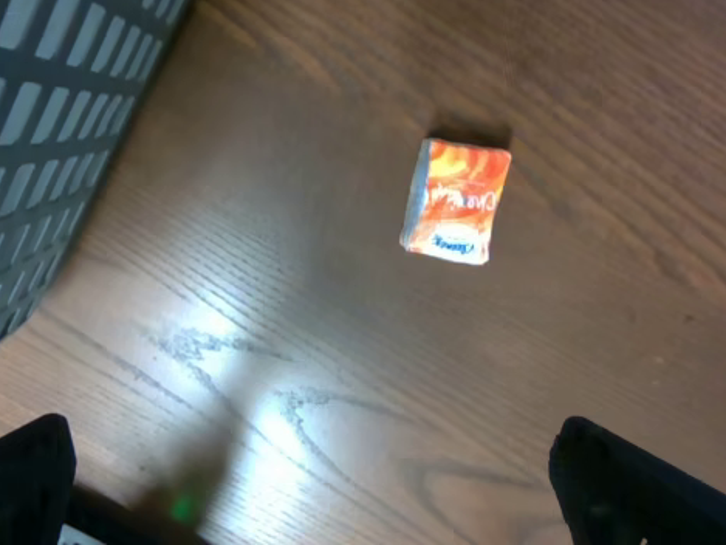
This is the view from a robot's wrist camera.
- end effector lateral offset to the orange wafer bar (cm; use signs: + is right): +9.7
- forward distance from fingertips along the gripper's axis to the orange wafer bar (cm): 24.1
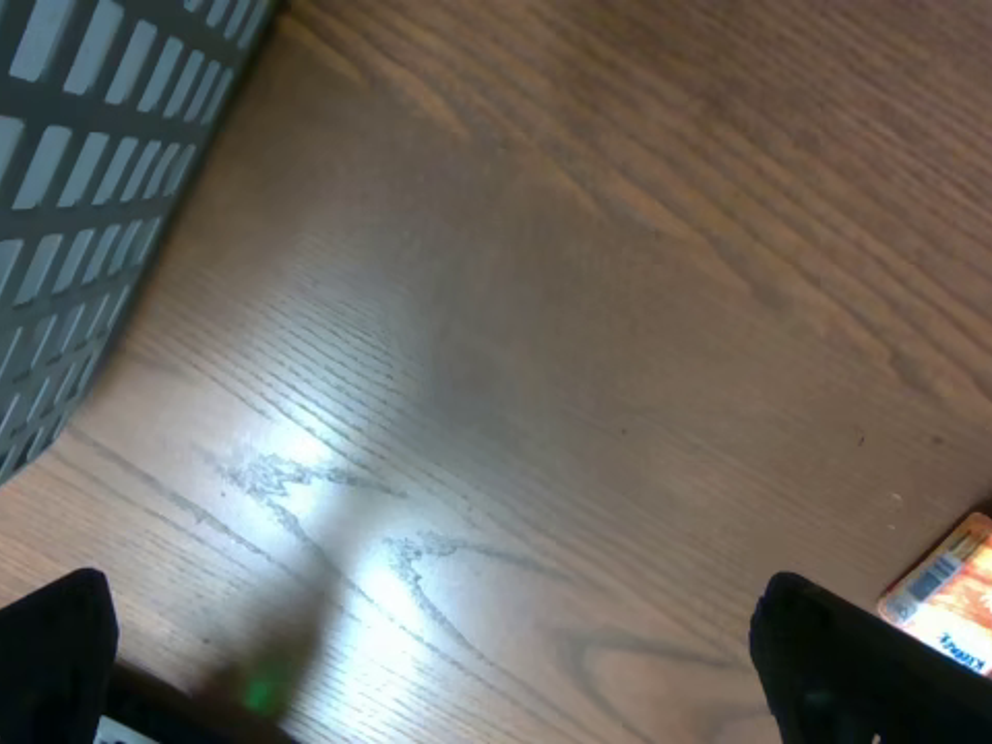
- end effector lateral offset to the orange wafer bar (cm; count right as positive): +28.7
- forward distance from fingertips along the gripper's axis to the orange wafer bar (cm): 18.9
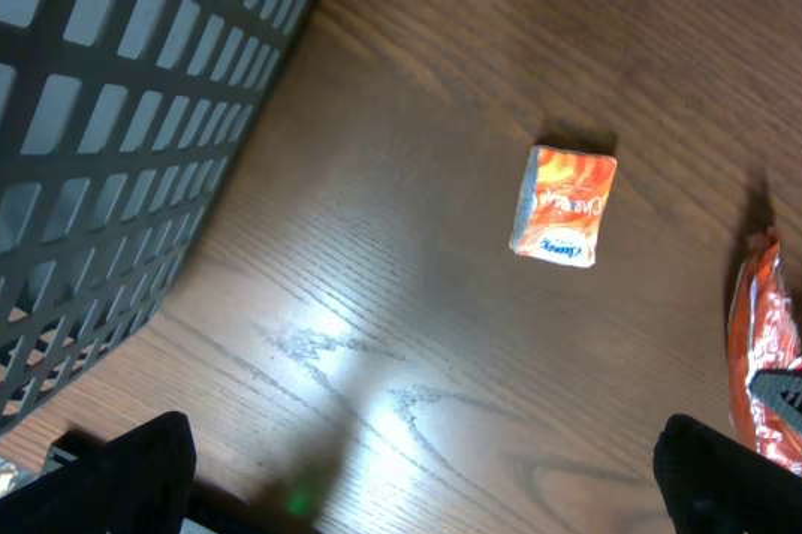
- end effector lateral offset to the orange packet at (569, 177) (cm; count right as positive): +9.6
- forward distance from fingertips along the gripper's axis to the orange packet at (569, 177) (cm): 23.8
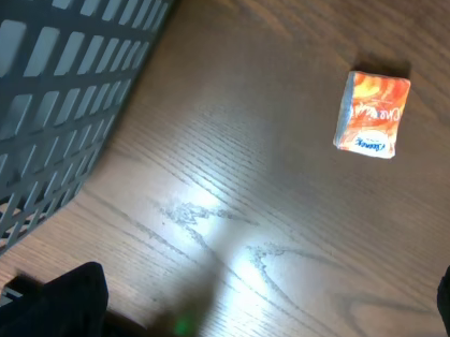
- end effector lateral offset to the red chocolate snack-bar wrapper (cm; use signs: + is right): +9.7
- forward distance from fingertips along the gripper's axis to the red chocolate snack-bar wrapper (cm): 24.1
